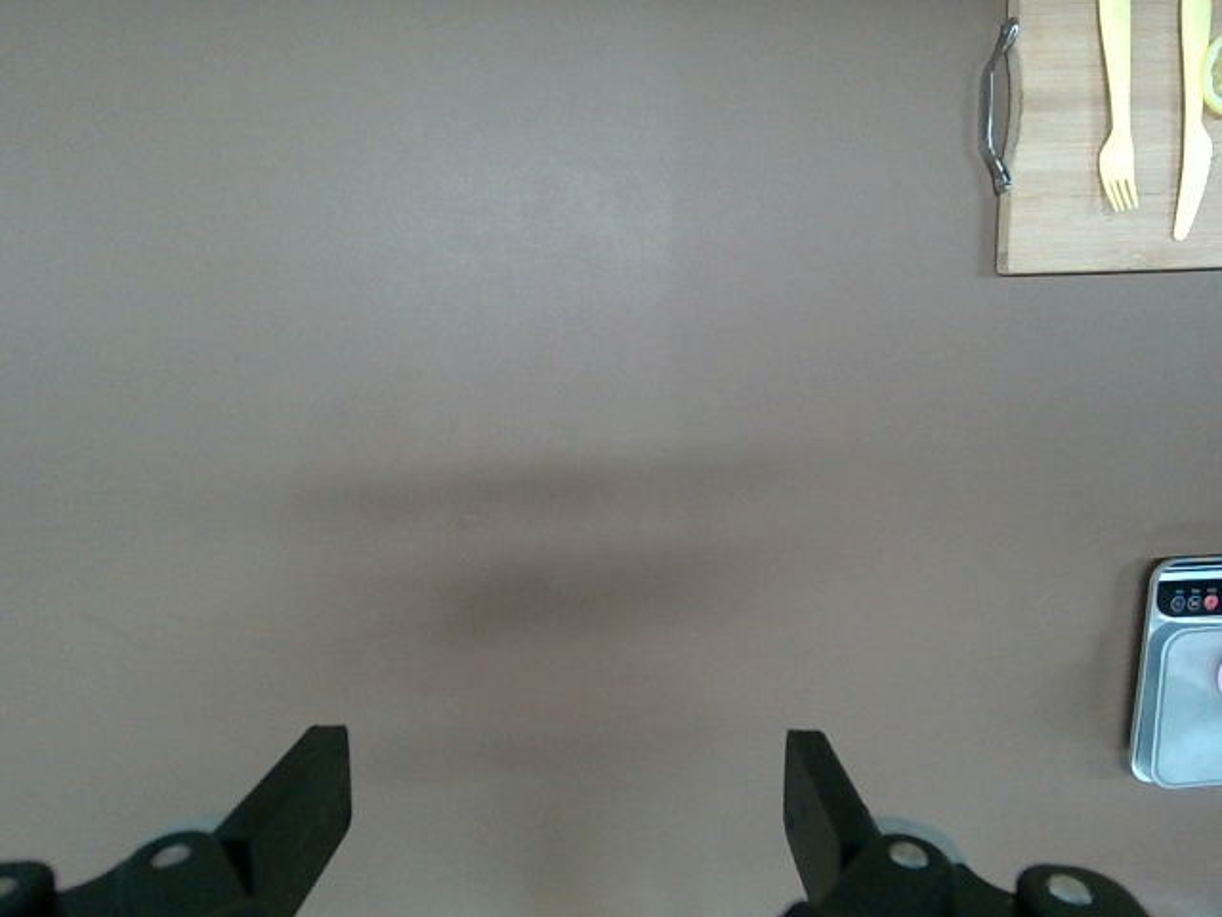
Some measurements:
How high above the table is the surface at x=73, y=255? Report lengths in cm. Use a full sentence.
The surface at x=73, y=255 is 0.0 cm above the table.
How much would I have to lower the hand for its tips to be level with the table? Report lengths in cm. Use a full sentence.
The tool tip's height over the table is 40.7 cm.
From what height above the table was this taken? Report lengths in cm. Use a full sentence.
The lens's height over the table is 55.8 cm.
